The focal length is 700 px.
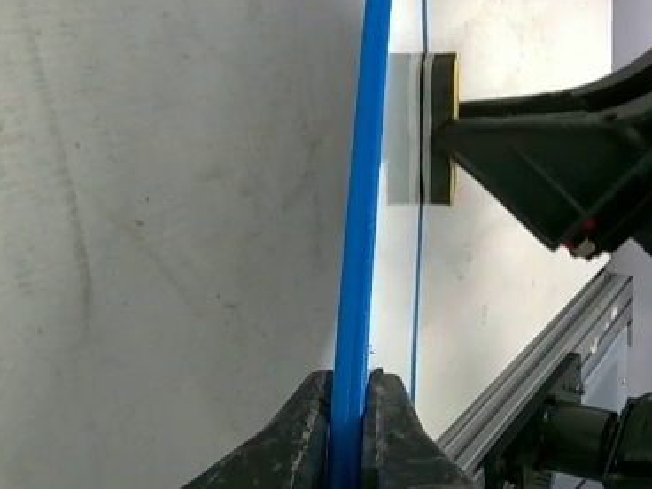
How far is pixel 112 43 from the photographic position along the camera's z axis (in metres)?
0.242

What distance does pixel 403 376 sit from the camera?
0.401m

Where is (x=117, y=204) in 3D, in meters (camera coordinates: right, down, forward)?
(-0.071, -0.013, 0.246)

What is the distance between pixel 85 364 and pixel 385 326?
0.183m

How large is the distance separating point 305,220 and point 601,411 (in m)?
0.367

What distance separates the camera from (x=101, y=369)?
0.799 ft

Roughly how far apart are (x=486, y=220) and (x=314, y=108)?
0.647 ft

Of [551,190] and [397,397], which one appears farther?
[551,190]

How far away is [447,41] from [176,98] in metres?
0.208

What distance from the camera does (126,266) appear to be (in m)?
0.250

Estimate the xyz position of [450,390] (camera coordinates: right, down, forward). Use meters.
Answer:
(0.084, 0.098, 0.457)

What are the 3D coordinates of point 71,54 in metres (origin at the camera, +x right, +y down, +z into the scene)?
(-0.079, -0.059, 0.230)

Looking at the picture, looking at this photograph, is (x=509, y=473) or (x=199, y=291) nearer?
(x=199, y=291)

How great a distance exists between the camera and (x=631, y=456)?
0.502 m

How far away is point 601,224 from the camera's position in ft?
1.077

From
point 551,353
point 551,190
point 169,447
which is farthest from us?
point 551,353

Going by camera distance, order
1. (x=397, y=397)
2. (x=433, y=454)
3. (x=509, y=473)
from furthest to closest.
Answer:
(x=509, y=473)
(x=397, y=397)
(x=433, y=454)

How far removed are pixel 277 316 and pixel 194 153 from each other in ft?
0.274

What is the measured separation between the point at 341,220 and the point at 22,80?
0.545 ft

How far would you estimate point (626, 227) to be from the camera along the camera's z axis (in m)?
0.324

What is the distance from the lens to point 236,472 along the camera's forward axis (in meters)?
0.089

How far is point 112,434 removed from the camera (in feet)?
0.814
